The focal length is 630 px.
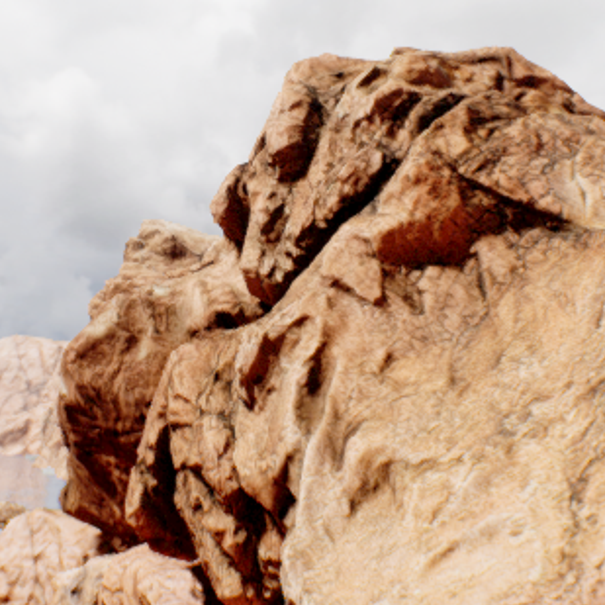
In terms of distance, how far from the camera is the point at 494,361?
18691 mm

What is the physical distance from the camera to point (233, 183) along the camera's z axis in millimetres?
31696

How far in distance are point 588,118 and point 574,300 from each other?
1009cm

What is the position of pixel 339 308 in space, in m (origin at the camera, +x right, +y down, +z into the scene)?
(1.08, 0.05, 20.06)

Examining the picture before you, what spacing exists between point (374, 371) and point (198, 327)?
51.2ft

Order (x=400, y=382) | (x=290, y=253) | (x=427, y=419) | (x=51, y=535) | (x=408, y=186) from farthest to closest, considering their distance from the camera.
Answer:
(x=51, y=535)
(x=290, y=253)
(x=408, y=186)
(x=400, y=382)
(x=427, y=419)

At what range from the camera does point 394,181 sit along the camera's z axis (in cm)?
2173

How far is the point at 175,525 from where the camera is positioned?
82.8 ft

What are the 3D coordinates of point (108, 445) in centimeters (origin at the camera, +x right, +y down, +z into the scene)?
(-1114, 789, 3646)

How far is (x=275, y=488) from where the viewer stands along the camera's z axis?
18935 millimetres

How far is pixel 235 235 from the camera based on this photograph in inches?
1272

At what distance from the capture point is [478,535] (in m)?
14.9

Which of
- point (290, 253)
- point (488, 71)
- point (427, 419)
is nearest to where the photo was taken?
point (427, 419)

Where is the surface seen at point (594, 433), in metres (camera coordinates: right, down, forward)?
(6.64, 2.84, 16.10)

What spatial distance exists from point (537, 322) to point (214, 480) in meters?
10.9

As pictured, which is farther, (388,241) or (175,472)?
(175,472)

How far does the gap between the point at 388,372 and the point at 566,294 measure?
18.6ft

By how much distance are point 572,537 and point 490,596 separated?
2104 millimetres

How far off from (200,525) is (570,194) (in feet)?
55.0

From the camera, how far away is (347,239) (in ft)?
69.0

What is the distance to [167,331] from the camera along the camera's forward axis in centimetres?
3358

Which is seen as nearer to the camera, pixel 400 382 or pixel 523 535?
pixel 523 535

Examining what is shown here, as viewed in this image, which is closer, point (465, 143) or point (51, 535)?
point (465, 143)
